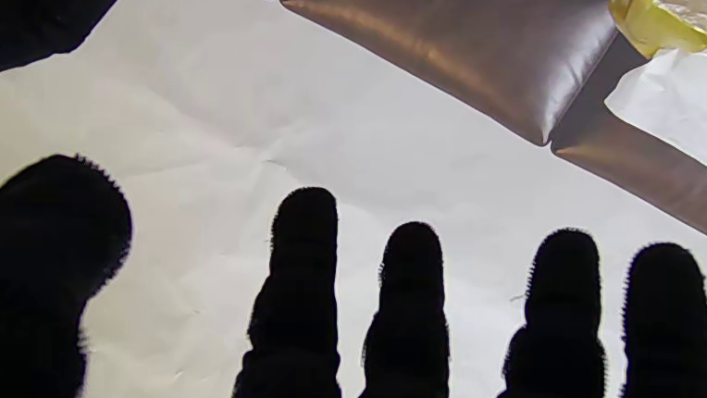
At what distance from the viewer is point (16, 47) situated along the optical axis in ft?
0.58

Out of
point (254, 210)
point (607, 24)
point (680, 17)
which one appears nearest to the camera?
point (680, 17)

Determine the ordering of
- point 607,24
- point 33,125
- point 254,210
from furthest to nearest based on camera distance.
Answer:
point 33,125 → point 254,210 → point 607,24

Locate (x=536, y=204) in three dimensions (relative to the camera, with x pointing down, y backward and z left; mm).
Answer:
(6, -610, -226)

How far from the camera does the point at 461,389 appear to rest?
26.92 inches

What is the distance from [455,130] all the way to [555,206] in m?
0.15

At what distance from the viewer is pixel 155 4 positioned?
0.69m

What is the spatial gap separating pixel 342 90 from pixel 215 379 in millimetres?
484

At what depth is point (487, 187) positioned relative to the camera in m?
0.62

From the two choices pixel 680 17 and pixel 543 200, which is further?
pixel 543 200

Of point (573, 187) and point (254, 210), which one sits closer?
point (573, 187)

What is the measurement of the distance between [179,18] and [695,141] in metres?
0.62

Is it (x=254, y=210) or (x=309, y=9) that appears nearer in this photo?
(x=309, y=9)

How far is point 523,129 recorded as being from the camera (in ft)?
1.96

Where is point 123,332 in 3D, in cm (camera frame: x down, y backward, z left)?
(21.2, -81.6, 36.2)

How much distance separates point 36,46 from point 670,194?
61.8 cm

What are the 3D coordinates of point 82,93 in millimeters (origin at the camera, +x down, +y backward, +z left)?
(-151, -743, 385)

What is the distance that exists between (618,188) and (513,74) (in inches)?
7.23

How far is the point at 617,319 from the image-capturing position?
61.0 cm

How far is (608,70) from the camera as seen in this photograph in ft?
1.83

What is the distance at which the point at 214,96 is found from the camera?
27.23 inches

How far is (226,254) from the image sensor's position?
73.7cm
